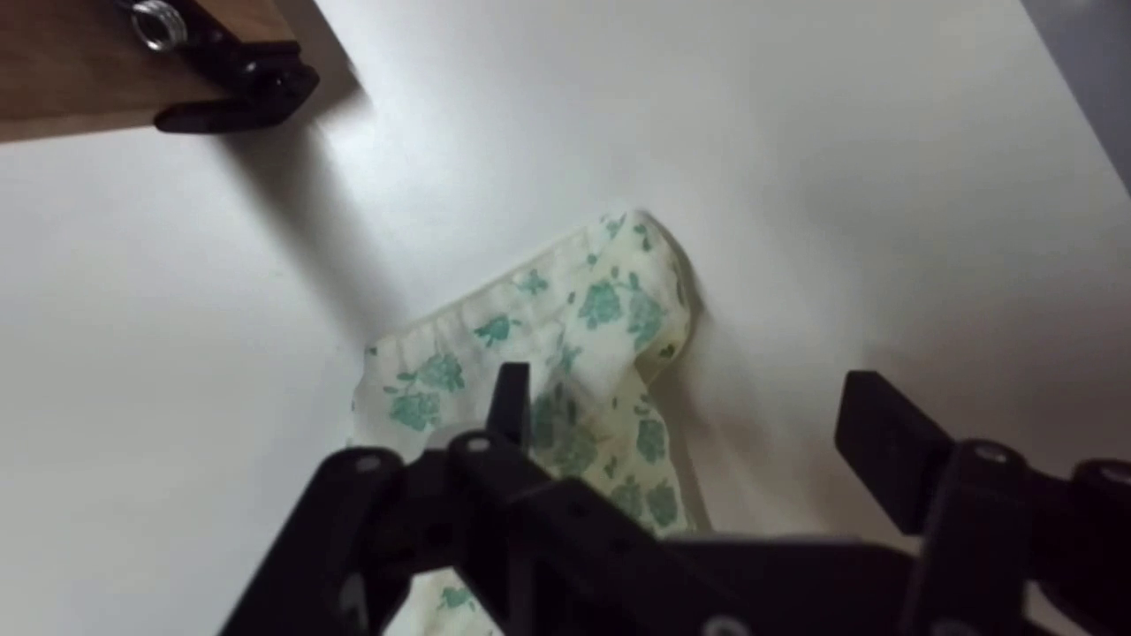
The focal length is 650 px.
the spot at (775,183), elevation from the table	0 mm
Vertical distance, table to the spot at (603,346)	37 mm
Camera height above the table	202 mm
